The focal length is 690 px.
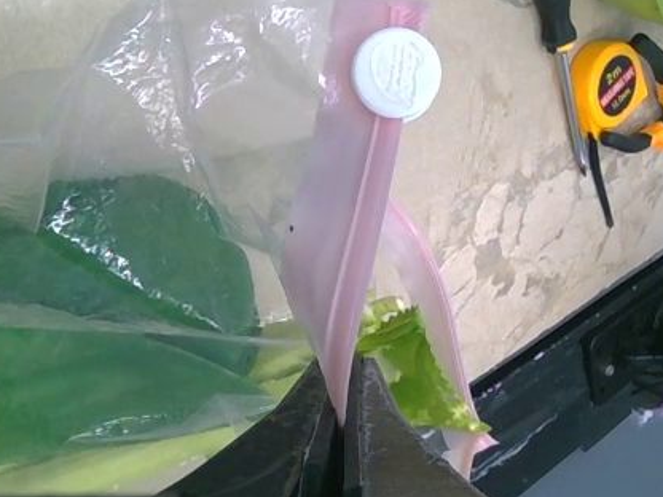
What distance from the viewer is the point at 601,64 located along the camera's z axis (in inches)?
16.88

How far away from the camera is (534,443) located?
52.5 centimetres

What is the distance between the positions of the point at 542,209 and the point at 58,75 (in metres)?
0.315

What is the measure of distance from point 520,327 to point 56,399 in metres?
0.318

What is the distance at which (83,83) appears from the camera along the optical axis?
0.300 metres

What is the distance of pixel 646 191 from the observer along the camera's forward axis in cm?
52.6

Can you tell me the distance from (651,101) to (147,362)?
0.398m

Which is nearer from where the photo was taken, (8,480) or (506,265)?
(8,480)

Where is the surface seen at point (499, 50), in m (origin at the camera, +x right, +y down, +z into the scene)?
(0.102, -0.119, 0.407)

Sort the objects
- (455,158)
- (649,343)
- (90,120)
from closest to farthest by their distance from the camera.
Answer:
(90,120)
(455,158)
(649,343)

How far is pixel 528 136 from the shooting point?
0.440 meters

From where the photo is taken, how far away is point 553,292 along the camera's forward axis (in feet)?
1.640

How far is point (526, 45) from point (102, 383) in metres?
0.308

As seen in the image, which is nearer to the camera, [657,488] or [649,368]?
[649,368]

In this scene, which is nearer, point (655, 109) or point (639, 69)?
point (639, 69)

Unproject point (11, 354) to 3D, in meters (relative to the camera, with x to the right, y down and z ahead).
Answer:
(-0.130, 0.043, 0.290)

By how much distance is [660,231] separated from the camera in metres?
0.553

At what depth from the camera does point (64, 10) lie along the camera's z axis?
282 millimetres

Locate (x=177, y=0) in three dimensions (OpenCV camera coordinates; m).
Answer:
(-0.066, -0.108, 0.306)

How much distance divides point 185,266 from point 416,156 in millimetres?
154

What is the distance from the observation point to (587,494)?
59.0 centimetres

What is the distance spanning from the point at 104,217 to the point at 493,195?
24.4cm

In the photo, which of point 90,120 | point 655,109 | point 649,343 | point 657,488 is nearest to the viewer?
point 90,120
